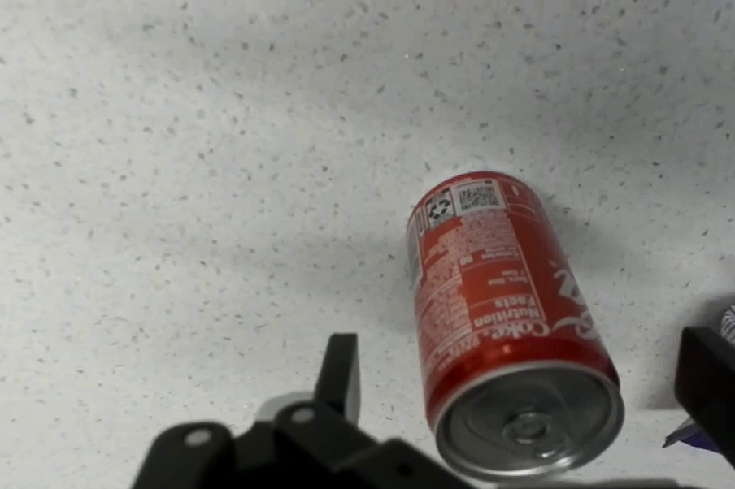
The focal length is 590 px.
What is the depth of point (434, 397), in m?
0.166
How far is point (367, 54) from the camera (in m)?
0.201
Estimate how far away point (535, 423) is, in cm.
16.8
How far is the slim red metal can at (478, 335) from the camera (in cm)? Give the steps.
True size ≈ 5.2 cm
Opposite edges: (419, 358), (582, 297)
Apparent size = √((582 - 419)² + (358 - 297)²) = 174 px
Depth = focal length × true size / apparent size = 590 × 5.2 / 174 = 17.6 cm
